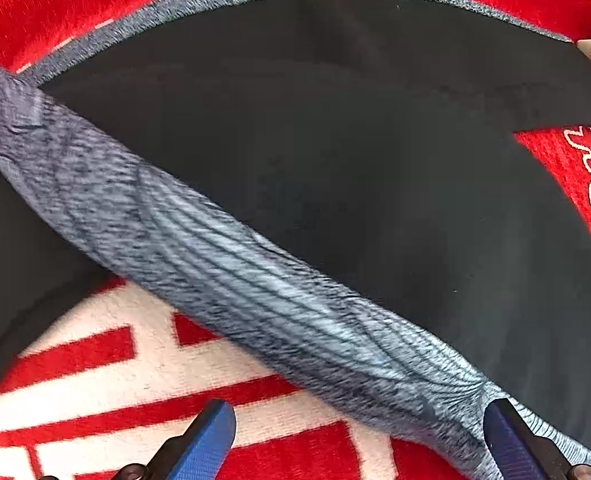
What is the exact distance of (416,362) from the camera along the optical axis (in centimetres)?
11.1

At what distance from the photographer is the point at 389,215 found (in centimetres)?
13.3

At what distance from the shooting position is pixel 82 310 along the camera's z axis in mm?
133

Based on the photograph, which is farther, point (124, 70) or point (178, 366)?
point (124, 70)

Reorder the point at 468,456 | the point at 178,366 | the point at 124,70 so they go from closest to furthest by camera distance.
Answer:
the point at 468,456 < the point at 178,366 < the point at 124,70

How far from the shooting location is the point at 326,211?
0.441 feet

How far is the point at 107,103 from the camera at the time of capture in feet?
0.499

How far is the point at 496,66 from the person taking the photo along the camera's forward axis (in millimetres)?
199

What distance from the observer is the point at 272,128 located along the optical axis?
0.477ft

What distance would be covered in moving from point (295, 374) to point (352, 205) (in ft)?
0.226

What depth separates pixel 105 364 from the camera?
0.421 feet

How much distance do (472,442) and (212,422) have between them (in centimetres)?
9.8

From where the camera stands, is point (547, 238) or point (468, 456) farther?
point (547, 238)

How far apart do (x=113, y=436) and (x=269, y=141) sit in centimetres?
14.3

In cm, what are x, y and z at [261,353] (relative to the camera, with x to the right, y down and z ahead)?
(-1.4, 4.2, 12.5)

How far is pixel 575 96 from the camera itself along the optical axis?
202 mm

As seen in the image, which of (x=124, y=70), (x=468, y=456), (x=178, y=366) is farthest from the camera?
(x=124, y=70)

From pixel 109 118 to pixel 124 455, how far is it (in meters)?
0.153

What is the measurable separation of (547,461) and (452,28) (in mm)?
277

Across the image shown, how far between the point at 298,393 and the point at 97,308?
0.317ft

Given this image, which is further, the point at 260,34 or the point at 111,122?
the point at 260,34

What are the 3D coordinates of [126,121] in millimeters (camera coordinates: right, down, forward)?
(-83, -60, 147)

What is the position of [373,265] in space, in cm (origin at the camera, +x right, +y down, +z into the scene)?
(2.9, 0.9, 12.8)
